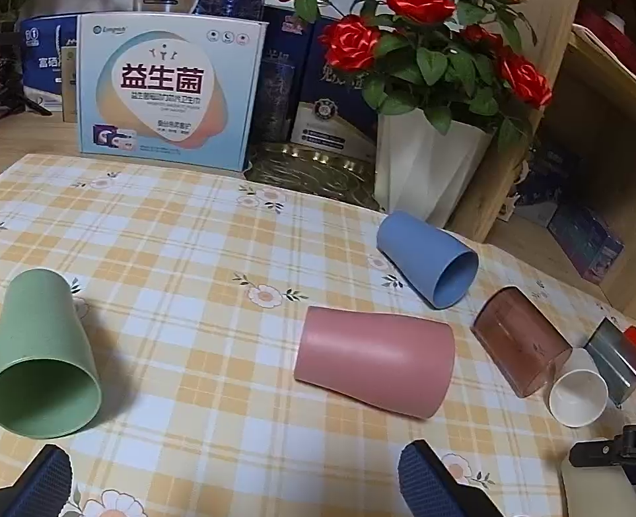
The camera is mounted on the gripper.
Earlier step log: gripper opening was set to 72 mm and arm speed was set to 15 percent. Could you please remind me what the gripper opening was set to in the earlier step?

The gripper opening was set to 72 mm.

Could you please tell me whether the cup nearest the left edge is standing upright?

No, it isn't.

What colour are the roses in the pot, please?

The roses are red.

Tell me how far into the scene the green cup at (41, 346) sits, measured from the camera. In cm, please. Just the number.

17.1

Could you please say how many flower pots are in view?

There is one flower pot in view.

